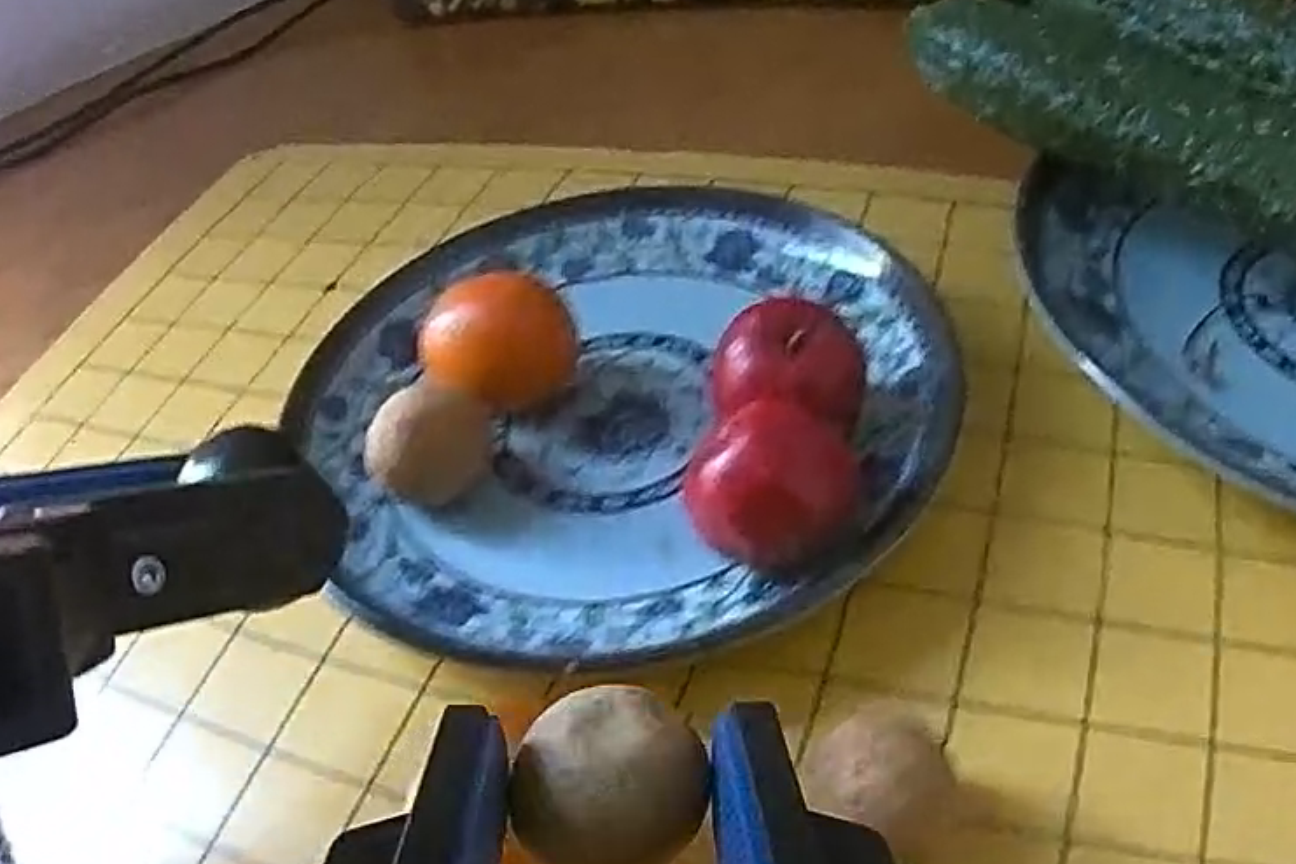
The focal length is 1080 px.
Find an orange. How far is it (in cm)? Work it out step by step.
Pixel: (501, 338)
Opposite edges: (435, 302), (574, 372)
Size in pixels = sqrt((574 - 435)^2 + (372 - 302)^2) = 156 px
Actual size: about 3.4 cm
Depth = focal length * actual size / size in pixels = 1080 * 3.4 / 156 = 23.5 cm
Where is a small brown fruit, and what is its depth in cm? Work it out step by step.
Pixel: (432, 441)
Opposite edges: (371, 420), (488, 467)
Size in pixels = sqrt((488 - 371)^2 + (467 - 420)^2) = 126 px
Actual size: about 2.6 cm
Depth = focal length * actual size / size in pixels = 1080 * 2.6 / 126 = 22.3 cm
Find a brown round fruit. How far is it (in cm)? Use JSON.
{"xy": [607, 796], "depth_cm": 11.5}
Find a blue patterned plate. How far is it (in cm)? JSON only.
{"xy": [569, 558], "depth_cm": 21.0}
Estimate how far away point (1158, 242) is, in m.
0.248
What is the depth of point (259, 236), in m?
0.333
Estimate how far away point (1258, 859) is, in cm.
14.4
